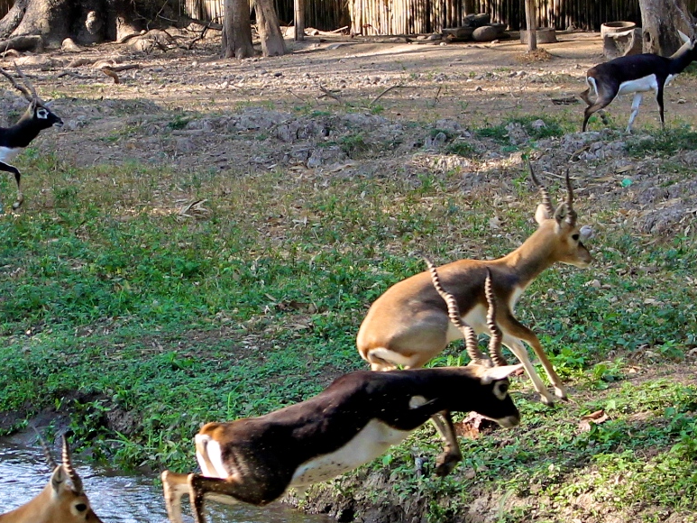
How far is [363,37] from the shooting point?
26304 millimetres

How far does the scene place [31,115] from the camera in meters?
15.9

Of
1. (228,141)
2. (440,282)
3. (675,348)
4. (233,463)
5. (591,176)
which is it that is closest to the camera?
(233,463)

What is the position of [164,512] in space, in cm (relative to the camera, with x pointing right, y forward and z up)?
(-100, 842, -137)

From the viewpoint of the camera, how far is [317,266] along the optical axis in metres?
11.9

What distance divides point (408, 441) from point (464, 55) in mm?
14956

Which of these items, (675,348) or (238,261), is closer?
(675,348)

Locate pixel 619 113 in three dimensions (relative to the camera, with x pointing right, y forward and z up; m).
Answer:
(3.10, 17.97, 1.70)

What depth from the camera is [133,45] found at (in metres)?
25.3

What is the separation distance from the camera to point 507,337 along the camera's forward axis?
8.12 m

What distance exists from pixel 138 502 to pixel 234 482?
2.79 meters

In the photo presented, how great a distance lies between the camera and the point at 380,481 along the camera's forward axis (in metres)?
8.57

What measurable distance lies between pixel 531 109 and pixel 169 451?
986cm

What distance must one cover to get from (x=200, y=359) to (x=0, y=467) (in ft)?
5.30

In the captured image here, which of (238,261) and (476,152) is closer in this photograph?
(238,261)

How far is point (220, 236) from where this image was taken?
43.3 feet

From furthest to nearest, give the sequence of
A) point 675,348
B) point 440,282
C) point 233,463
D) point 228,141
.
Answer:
point 228,141
point 675,348
point 440,282
point 233,463

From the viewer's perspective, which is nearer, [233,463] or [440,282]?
[233,463]

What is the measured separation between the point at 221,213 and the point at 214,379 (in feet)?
14.4

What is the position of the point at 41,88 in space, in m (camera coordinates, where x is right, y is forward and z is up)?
(-4.13, 21.29, 2.31)

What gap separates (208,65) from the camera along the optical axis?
23.0 meters

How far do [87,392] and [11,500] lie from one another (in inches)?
60.3

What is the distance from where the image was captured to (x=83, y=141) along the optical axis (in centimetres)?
1756
